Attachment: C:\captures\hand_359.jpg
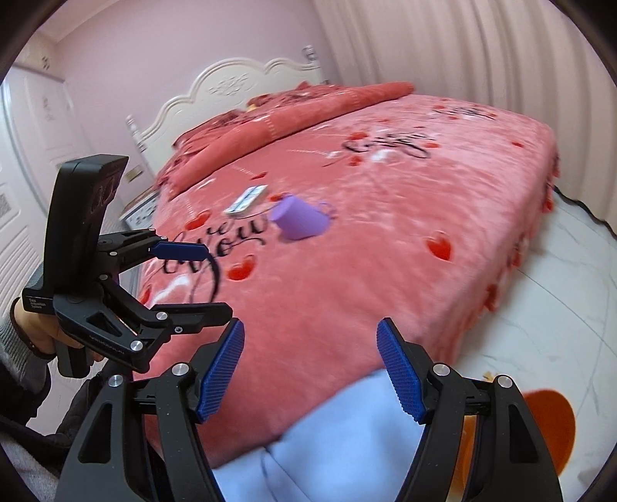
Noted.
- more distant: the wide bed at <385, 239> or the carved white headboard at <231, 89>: The carved white headboard.
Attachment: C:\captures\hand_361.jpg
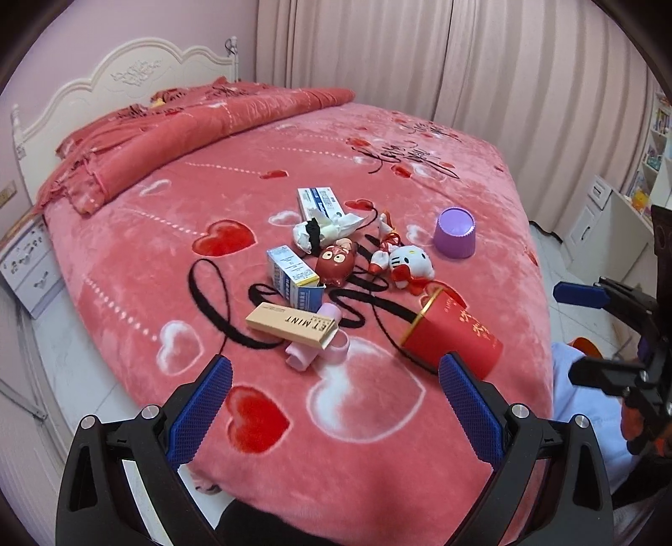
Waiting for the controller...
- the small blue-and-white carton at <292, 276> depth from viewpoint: 10 in.
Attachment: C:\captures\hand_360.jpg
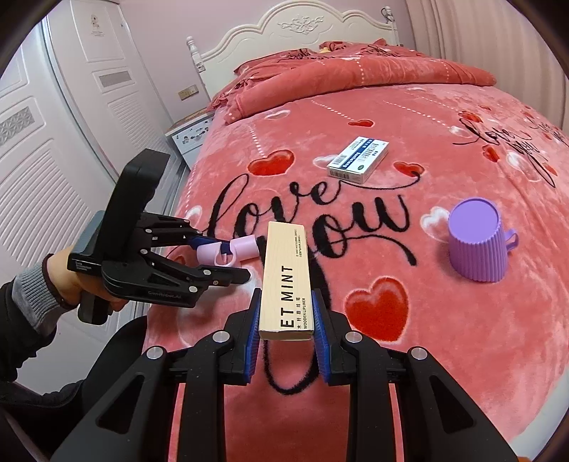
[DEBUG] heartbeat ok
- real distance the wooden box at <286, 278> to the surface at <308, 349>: 3 in.
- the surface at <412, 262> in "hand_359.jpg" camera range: 11 in.
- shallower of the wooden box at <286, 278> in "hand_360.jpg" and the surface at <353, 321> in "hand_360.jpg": The wooden box at <286, 278> in "hand_360.jpg".
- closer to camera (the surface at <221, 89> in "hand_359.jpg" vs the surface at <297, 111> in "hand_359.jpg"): The surface at <297, 111> in "hand_359.jpg".
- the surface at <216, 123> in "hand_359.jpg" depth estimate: 64 in.
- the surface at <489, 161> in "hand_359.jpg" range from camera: 16 in.
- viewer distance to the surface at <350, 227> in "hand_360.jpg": 9 in.
